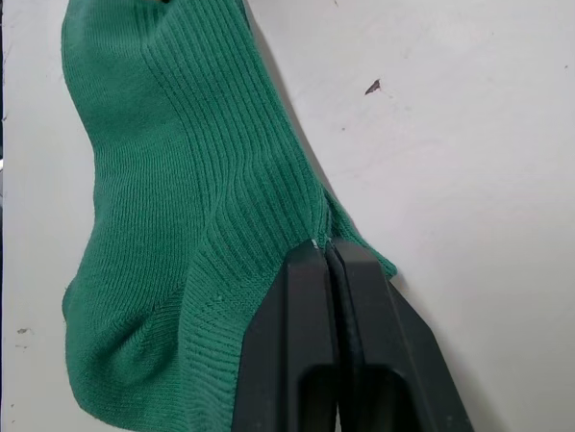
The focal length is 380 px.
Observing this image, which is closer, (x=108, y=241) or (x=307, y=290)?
(x=307, y=290)

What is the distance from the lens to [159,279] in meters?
0.111

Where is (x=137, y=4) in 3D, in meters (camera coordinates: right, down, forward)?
(-0.061, -0.086, 0.151)

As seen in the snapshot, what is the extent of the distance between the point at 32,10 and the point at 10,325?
17.7 centimetres

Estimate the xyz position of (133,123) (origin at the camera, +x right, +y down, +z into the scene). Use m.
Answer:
(-0.057, -0.034, 0.138)

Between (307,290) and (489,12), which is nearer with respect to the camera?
(307,290)

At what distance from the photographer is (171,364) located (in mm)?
106

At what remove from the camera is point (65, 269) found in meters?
0.137

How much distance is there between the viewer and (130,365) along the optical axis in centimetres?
10.6

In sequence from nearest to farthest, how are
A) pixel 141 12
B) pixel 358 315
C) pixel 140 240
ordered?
pixel 358 315 → pixel 140 240 → pixel 141 12

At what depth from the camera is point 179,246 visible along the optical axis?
0.376 feet

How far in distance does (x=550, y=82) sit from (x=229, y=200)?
102 mm

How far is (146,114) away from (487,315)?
0.415 feet

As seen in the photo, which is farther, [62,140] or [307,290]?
[62,140]

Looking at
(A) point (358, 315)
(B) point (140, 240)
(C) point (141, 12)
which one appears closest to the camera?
(A) point (358, 315)

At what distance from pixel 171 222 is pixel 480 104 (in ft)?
0.335

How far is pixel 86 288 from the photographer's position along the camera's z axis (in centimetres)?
11.8

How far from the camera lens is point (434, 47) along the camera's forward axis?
4.83 inches

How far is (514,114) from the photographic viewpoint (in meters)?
0.108

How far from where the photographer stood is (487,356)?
0.092 meters

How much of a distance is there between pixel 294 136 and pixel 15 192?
0.129 metres

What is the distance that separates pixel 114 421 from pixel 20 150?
0.132 metres

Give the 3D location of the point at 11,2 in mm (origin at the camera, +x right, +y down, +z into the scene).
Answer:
(-163, -126, 219)
